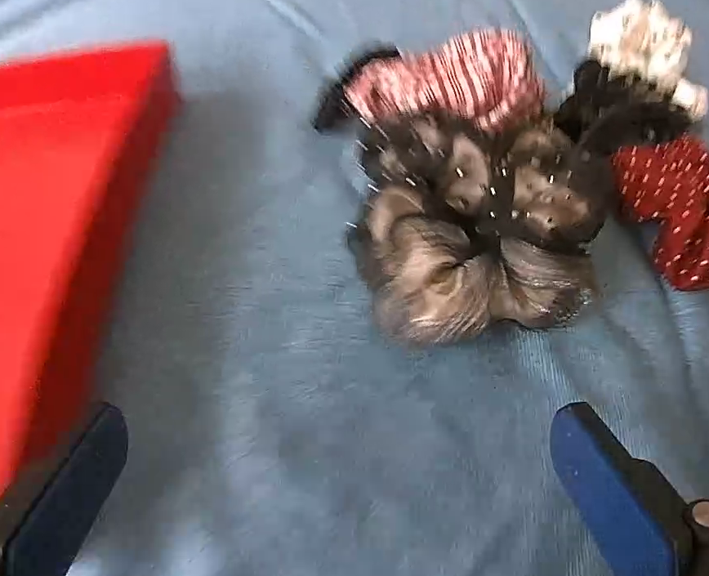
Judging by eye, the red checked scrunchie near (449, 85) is 161 mm from the camera.
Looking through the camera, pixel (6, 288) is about 168 mm away.
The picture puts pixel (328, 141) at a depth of 228 mm.
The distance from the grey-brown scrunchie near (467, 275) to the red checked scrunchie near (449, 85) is 66 mm.
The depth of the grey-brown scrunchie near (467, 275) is 153 mm.
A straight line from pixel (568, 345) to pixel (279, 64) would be 215 mm long.
